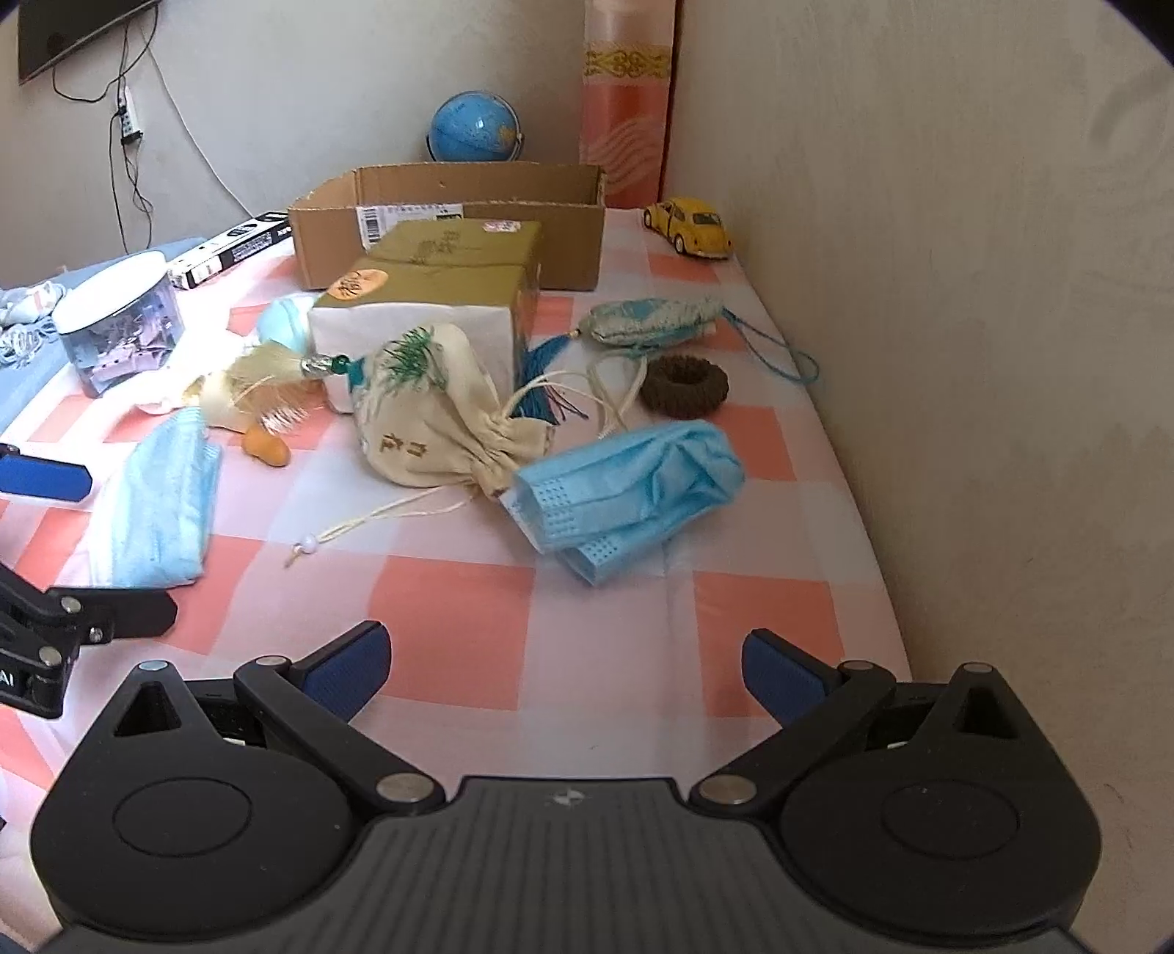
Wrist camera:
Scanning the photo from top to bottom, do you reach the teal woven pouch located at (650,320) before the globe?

no

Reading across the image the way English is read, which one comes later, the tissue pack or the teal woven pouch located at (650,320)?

the teal woven pouch

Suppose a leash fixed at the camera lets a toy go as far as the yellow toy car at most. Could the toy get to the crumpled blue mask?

yes

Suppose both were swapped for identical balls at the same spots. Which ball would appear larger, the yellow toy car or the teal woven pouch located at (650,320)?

the teal woven pouch

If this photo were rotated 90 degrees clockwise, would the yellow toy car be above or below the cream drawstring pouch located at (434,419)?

below

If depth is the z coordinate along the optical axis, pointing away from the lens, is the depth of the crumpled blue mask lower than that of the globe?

yes

